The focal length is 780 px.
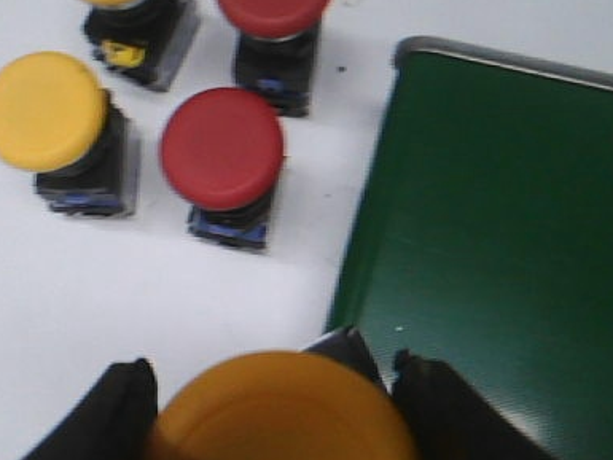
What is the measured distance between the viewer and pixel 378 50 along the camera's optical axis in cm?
32.3

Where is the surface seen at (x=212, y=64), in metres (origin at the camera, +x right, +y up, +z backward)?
(-0.039, 0.068, -0.322)

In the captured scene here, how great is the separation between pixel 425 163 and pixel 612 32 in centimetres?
13.4

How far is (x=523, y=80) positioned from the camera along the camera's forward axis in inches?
9.56

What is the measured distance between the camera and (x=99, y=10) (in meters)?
0.265

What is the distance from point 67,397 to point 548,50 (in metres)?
0.233

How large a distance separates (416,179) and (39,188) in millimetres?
133

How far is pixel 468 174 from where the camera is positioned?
0.780ft

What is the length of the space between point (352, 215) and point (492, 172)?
0.080 meters

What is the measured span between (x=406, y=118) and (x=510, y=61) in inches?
1.39

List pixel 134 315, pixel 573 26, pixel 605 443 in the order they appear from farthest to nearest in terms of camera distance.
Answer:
pixel 573 26, pixel 134 315, pixel 605 443

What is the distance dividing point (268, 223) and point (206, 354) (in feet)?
0.186

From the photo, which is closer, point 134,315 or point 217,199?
point 217,199

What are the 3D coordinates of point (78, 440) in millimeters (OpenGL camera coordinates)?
(-25, -23, -86)

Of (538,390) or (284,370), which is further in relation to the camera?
(538,390)

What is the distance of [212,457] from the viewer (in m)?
0.093

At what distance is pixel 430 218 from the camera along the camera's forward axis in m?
0.235

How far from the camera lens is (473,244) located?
0.233 meters

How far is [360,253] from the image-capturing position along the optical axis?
0.775 feet

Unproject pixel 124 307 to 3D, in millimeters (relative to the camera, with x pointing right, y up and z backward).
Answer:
(-70, -30, -301)

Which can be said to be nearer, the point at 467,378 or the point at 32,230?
the point at 467,378

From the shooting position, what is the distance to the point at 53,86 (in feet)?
0.785

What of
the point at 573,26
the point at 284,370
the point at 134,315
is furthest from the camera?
the point at 573,26
